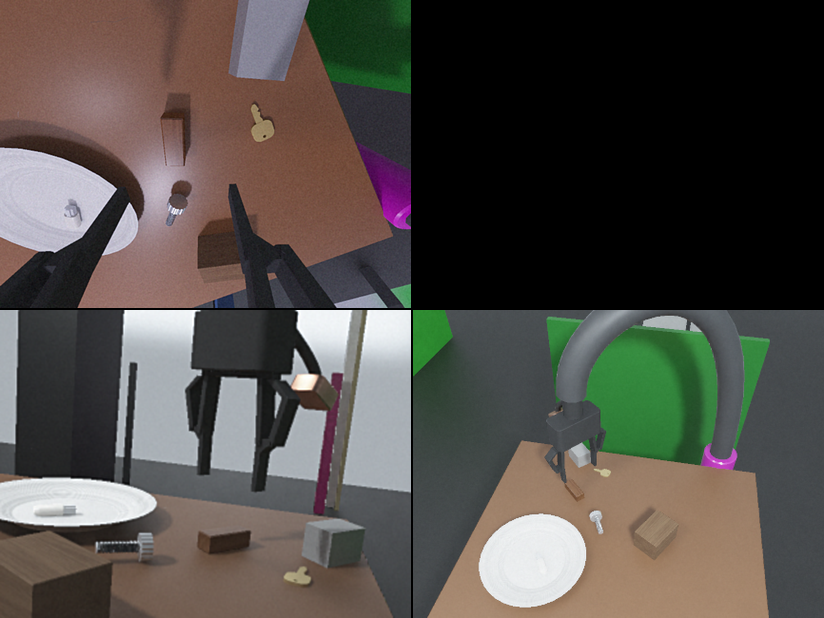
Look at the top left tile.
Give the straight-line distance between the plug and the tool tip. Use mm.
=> 217
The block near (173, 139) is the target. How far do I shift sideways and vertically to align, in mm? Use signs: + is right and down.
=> (-11, -19)
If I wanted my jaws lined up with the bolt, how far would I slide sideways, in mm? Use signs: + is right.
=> -18
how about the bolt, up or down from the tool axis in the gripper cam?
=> down
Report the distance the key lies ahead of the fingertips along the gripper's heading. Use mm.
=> 78
